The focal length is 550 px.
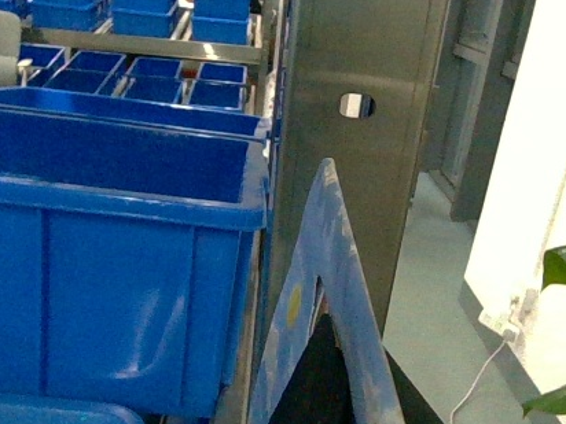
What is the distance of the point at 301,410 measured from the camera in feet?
0.23

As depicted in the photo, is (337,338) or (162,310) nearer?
(337,338)

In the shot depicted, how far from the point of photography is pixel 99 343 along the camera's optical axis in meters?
0.39

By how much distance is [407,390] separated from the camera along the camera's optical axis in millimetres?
75

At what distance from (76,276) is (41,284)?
0.93 inches

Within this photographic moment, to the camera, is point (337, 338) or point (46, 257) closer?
point (337, 338)

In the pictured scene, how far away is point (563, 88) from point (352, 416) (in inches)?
66.26

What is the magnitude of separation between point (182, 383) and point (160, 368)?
0.02m

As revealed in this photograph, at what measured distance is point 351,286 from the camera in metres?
0.09

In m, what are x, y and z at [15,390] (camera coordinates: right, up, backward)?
(-0.192, -0.129, -0.399)

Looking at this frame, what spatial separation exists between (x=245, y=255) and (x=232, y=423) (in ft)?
0.40

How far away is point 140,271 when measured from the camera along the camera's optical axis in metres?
0.38

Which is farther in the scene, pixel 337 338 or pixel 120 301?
pixel 120 301

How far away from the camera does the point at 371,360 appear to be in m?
0.08

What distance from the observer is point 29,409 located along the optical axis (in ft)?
1.27

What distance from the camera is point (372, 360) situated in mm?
79

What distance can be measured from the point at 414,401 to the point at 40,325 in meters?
0.37

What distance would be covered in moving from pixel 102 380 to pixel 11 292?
3.52 inches

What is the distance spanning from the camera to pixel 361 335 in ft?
0.27

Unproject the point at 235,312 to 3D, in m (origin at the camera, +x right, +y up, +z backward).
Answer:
(-0.034, -0.073, -0.401)

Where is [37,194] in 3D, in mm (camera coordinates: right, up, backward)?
(-155, 11, -349)
